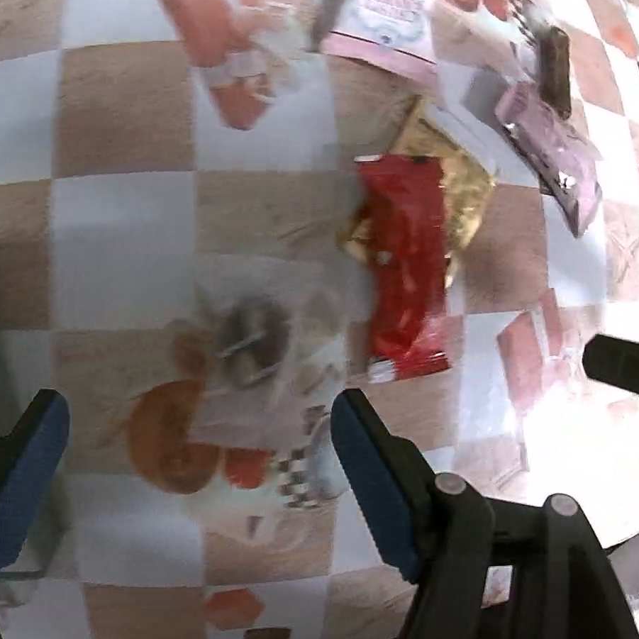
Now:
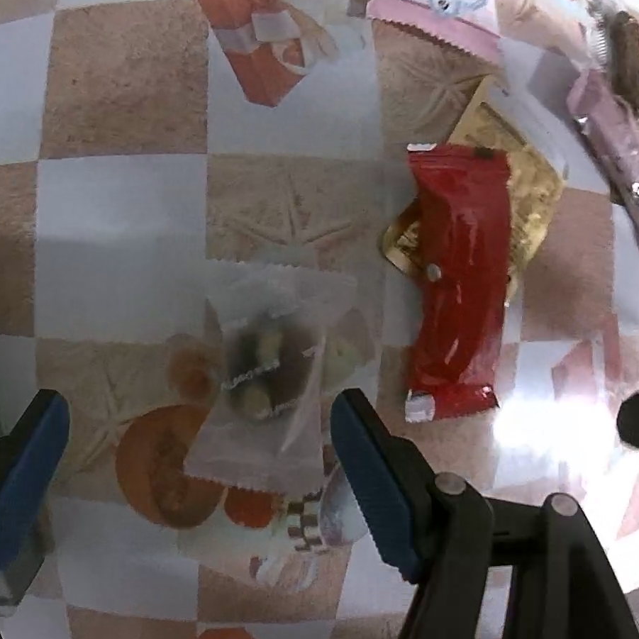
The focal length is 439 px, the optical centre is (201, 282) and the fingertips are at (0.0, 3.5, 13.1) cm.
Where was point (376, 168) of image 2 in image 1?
[332, 177]
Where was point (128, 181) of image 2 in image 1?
[129, 194]
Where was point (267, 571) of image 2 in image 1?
[264, 530]
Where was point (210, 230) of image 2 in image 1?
[198, 232]
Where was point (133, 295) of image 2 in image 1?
[136, 289]
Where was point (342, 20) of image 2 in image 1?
[302, 56]
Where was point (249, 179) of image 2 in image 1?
[229, 190]
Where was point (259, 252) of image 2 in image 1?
[240, 248]
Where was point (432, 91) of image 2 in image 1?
[377, 112]
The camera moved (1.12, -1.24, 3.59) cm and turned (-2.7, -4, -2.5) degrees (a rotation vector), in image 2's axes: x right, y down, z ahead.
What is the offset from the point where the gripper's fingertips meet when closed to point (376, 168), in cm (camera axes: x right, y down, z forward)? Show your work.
Same point in image 1: (332, 177)
Lens distortion: too large to triangulate
Estimated depth ≈ 15.8 cm
Right of the camera ≈ 6.9 cm
Down from the camera ≈ -4.5 cm
From the fingertips = (right, down, depth) − fingertips = (6.9, -4.5, 15.8) − (0.0, 3.5, 13.1) = (6.9, -8.0, 2.7) cm
Between the fingers? no
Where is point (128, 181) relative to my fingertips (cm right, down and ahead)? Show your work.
Same point in image 1: (129, 194)
Lens distortion: small
With the camera's turn undone = (129, 194) rotated by (2.7, 4, 2.5) degrees = (164, 171)
Shift in x = 164 − 128 = 36 px
Pixels from centre = 164 − 201 = -37 px
Depth = (focal length × move right − pixels from centre × move ahead) ÷ shift = (439 × 1.12 − (-37) × 3.59) ÷ 36 = (491.68 − (-132.83)) ÷ 36 = 624.51 ÷ 36 = 17.3 cm
Right of the camera = (x − centre x) × depth ÷ focal length = (128 − 201) × 17.3 ÷ 439 = -2.9 cm
Down from the camera = (y − centre y) × depth ÷ focal length = (181 − 282) × 17.3 ÷ 439 = -4.0 cm
From the fingertips = (right, down, depth) − fingertips = (-2.9, -4.0, 17.3) − (0.0, 3.5, 13.1) = (-2.9, -7.5, 4.2) cm
Between the fingers? no
